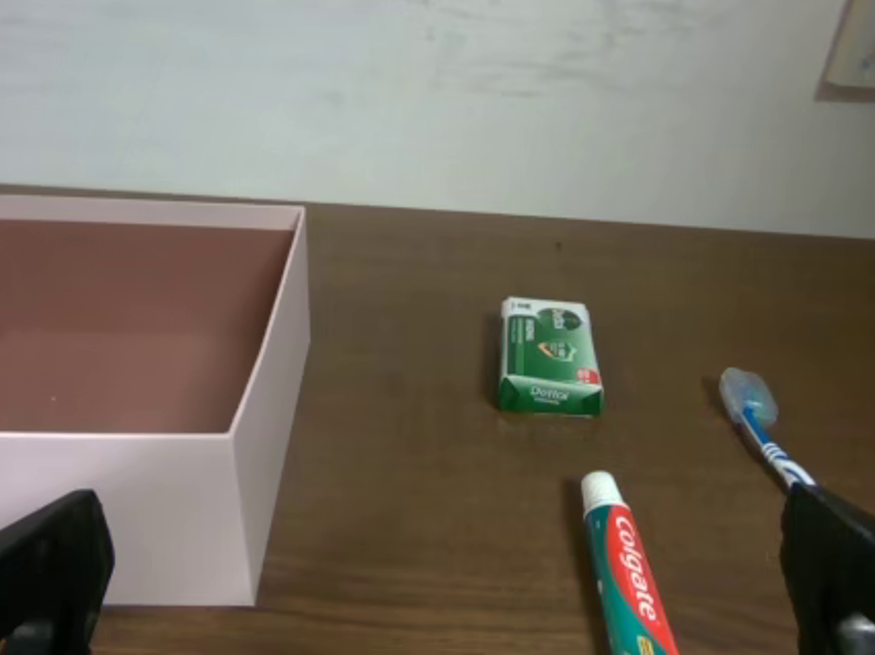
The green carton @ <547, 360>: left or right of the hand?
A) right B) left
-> A) right
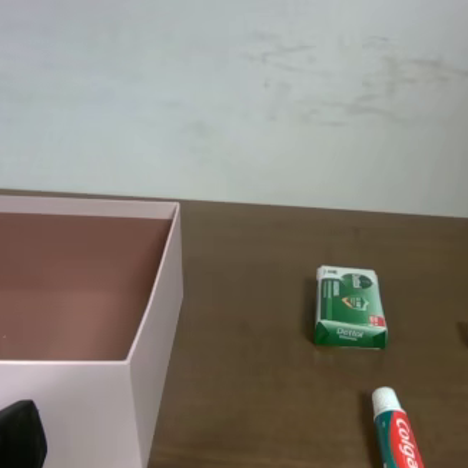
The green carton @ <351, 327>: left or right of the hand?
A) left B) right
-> B) right
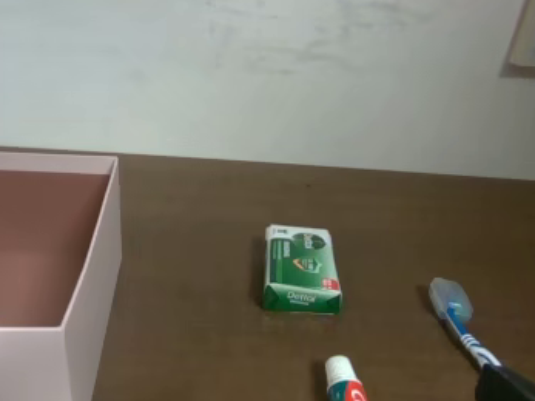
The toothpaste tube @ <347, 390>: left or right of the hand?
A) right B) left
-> A) right
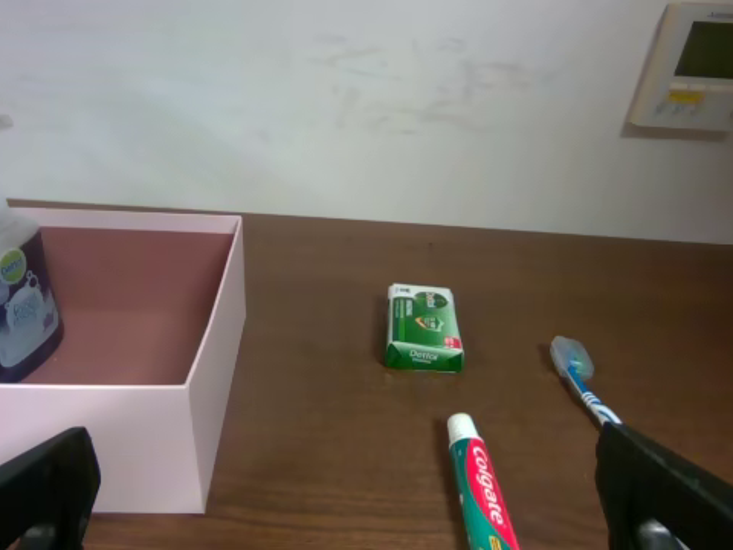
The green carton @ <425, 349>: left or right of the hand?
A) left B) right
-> B) right
